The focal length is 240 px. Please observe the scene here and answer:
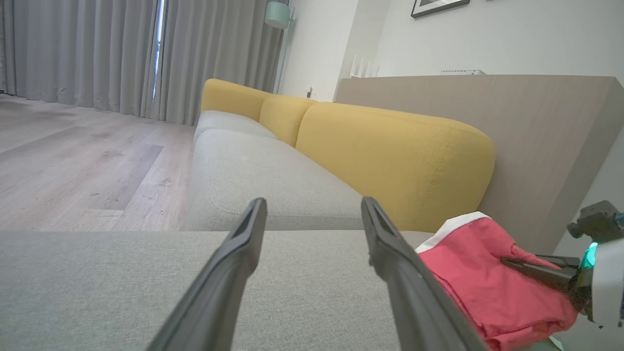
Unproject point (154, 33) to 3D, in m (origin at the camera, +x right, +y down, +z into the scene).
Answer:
(-1.854, -1.801, 2.733)

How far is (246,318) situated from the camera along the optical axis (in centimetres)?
22.6

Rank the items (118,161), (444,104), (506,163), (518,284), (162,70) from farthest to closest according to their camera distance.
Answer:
(162,70)
(118,161)
(444,104)
(506,163)
(518,284)

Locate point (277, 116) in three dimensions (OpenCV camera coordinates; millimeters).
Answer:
(-300, -598, 2070)

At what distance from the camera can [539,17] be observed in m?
0.95

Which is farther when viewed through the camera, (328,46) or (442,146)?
(328,46)

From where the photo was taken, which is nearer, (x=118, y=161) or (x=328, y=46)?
(x=118, y=161)

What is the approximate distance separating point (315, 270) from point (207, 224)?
0.32 metres

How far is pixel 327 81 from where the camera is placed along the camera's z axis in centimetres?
200.3

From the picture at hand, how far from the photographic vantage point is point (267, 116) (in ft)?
7.68

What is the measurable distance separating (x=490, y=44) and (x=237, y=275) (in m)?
1.56

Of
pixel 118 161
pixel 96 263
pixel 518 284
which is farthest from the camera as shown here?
pixel 118 161

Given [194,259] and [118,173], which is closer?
[194,259]

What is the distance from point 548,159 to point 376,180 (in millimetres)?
522

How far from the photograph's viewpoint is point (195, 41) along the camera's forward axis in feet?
9.57

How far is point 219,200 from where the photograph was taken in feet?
1.85

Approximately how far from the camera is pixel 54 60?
242.9 centimetres

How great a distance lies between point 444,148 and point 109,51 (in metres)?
3.63

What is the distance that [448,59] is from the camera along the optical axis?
1327 millimetres

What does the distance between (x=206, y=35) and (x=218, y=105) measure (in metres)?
1.16

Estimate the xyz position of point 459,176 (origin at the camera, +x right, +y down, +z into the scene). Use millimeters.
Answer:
(456, -27, 729)

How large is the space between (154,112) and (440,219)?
345.8 cm

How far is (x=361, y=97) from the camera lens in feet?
5.19
